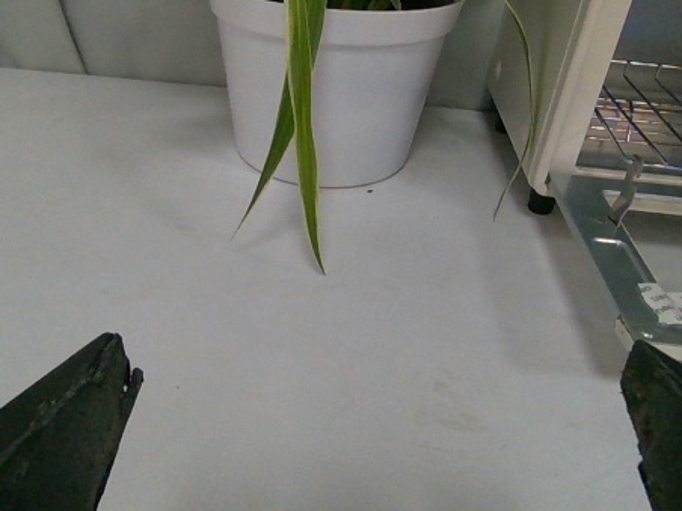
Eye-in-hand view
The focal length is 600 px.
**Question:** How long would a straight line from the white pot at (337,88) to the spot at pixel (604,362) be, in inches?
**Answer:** Approximately 8.7 inches

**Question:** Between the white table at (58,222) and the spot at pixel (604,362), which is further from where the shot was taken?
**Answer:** The white table at (58,222)

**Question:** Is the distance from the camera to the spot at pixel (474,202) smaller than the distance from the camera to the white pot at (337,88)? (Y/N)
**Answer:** N

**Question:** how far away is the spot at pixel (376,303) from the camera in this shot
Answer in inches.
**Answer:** Approximately 13.2 inches

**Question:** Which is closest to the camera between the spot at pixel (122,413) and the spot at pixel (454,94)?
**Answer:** The spot at pixel (122,413)

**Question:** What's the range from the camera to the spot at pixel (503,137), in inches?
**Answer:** Approximately 21.4 inches

